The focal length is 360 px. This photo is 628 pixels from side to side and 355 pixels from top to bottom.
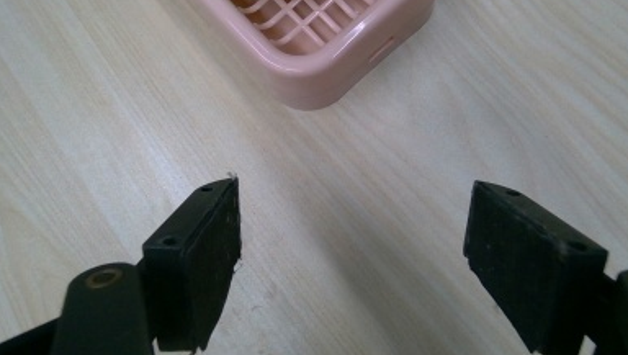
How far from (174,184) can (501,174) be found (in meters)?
0.14

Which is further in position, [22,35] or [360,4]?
[22,35]

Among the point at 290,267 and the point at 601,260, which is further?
the point at 290,267

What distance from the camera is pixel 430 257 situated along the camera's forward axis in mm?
145

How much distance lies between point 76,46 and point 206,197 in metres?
0.14

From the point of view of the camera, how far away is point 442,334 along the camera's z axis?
0.464ft

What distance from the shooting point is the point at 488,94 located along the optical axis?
14.9 cm

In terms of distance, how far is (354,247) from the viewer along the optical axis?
0.15 meters

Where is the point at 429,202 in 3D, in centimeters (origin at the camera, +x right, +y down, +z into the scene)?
(4.8, 1.0, 14.7)

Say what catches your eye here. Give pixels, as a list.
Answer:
- dish [332, 35]

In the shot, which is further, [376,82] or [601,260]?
[376,82]

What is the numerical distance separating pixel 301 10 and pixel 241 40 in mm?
34

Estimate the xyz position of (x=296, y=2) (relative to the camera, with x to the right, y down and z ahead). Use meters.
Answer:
(-0.007, -0.071, 0.144)

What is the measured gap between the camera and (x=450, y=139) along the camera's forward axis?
0.15 meters

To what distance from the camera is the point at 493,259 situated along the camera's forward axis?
0.08 meters

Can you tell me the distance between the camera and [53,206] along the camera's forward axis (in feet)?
0.53

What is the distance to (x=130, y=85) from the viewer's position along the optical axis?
6.47 inches

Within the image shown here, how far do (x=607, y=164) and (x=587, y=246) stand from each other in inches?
4.18
